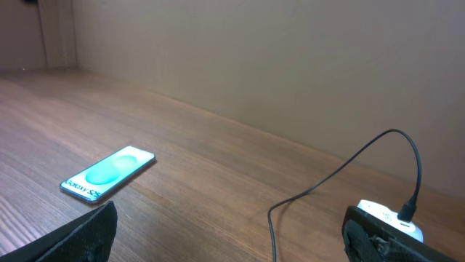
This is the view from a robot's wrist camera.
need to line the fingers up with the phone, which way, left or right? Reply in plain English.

The phone? left.

